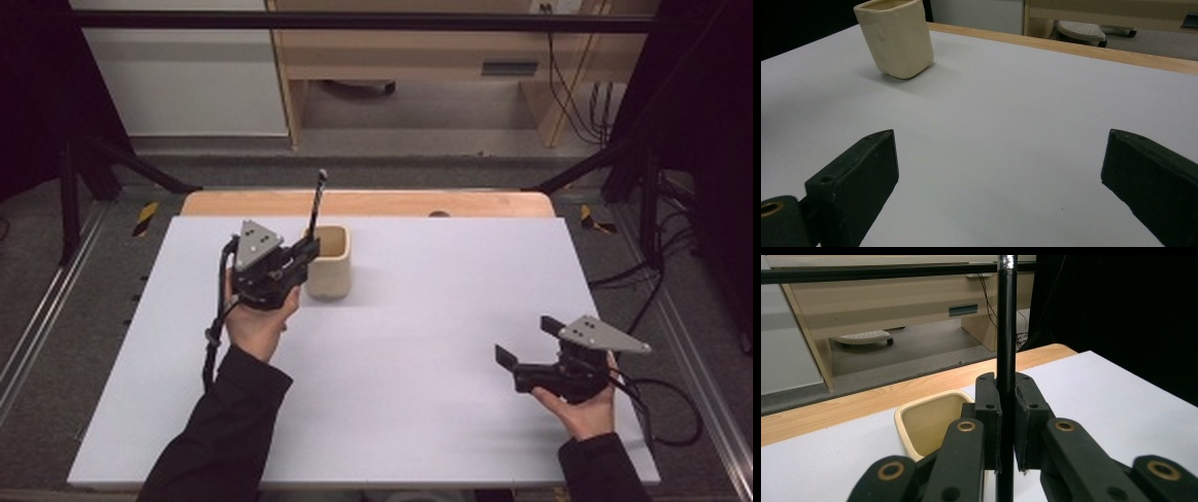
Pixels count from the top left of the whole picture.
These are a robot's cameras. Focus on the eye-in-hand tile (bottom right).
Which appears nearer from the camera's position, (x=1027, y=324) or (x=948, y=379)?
(x=948, y=379)

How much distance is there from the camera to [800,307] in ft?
3.585

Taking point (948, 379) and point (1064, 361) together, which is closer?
point (948, 379)

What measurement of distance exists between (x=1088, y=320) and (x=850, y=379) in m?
1.509

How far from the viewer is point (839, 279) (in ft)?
2.862

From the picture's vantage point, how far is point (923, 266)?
3.429 ft

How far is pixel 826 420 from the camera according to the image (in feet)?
1.224

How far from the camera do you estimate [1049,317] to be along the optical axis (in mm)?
1404

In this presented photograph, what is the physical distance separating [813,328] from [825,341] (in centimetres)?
47.6

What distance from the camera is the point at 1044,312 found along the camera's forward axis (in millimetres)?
1373

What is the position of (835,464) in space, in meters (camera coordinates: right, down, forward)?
(-0.186, 0.111, 0.287)

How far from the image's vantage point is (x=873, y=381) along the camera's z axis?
1443 millimetres

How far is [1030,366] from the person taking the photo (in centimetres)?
54.4

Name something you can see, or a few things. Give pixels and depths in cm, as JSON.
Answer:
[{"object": "rod", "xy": [1006, 336], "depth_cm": 9.2}]

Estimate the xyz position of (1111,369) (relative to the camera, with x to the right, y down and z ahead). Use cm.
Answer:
(30.5, -2.3, 51.4)

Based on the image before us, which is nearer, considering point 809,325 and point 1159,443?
point 1159,443

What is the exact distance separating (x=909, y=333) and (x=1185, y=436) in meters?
2.015

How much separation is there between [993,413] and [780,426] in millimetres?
436
